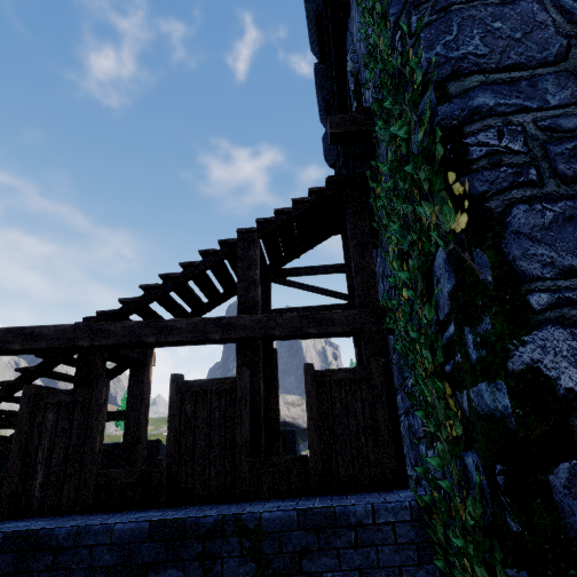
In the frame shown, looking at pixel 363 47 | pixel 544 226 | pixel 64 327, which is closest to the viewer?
pixel 544 226

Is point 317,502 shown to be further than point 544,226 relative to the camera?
Yes

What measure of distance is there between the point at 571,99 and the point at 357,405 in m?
3.86

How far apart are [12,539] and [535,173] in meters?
5.69

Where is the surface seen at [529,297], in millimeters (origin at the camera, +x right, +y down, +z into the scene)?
(1428, 54, 2058)

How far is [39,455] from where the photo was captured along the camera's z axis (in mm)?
5007

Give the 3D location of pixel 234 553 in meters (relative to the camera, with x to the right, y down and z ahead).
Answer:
(-0.53, 2.62, 3.46)

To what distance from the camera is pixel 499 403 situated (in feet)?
6.56

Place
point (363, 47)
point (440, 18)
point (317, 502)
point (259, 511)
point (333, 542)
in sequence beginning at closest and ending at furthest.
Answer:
point (440, 18) < point (333, 542) < point (259, 511) < point (317, 502) < point (363, 47)

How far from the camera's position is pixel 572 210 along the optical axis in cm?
219

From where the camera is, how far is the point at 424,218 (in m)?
3.00

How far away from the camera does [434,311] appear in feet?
9.22

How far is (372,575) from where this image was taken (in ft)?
10.6

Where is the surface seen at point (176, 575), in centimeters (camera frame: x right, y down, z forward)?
(-108, 280, 344)

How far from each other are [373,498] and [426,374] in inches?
63.3

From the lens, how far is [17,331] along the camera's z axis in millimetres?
5879

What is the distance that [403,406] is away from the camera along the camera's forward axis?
225 inches

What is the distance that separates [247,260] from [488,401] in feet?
16.3

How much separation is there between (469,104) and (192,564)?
471 cm

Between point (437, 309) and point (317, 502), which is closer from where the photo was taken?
point (437, 309)

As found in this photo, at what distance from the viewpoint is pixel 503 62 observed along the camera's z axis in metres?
2.76

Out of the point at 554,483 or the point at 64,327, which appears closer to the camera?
the point at 554,483

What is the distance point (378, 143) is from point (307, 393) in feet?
12.7
